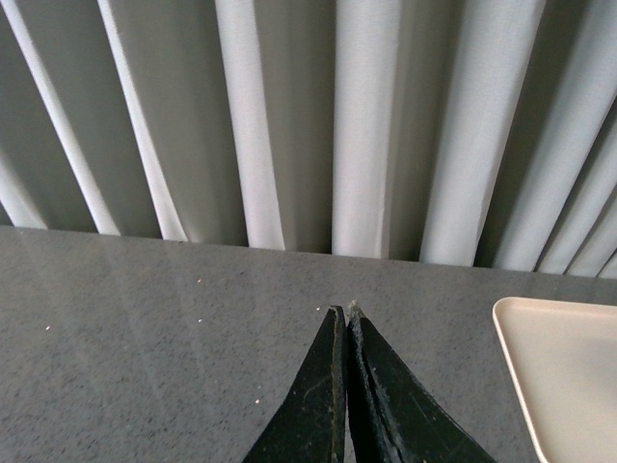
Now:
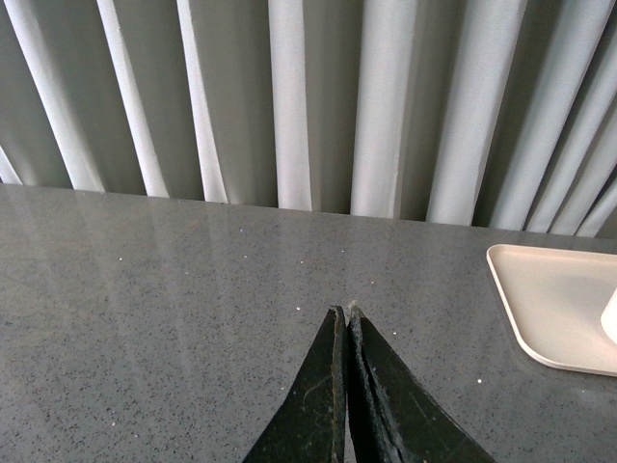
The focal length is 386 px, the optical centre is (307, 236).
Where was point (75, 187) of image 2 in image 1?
[15, 224]
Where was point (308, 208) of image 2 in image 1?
[281, 248]
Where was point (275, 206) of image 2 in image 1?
[242, 246]
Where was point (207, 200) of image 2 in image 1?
[164, 239]
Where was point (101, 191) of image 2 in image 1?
[43, 228]
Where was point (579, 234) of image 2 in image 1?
[603, 276]
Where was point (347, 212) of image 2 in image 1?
[326, 252]
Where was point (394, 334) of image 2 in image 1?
hidden
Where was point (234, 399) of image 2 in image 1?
out of view
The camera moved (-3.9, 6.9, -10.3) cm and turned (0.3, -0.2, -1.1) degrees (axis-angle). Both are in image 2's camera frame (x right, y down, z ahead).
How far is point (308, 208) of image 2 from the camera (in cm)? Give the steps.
Match in image 1: (281, 248)
Lens distortion: small
With the camera's turn undone = (281, 248) rotated by (-0.3, 0.2, 1.1) degrees = (282, 250)
Parallax in y = 250 - 208 = 42 px
Pixels from centre = 250 - 236 = 14 px
Depth = (focal length * move down - pixels from centre * move ahead) / parallax = (386 * 6.9 - 14 * (-10.3)) / 42 = (2663.4 - (-144.2)) / 42 = 2807.6 / 42 = 66.8 cm
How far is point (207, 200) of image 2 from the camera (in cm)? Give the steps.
Match in image 1: (164, 239)
Lens distortion: small
With the camera's turn undone = (164, 239) rotated by (-0.3, 0.2, 1.1) degrees = (165, 238)
Parallax in x = 165 - 207 = -42 px
Pixels from centre = 165 - 307 = -142 px
Depth = (focal length * move right - pixels from centre * move ahead) / parallax = (386 * (-3.9) - (-142) * (-10.3)) / (-42) = (-1505.4 - 1462.6) / (-42) = -2968 / (-42) = 70.7 cm
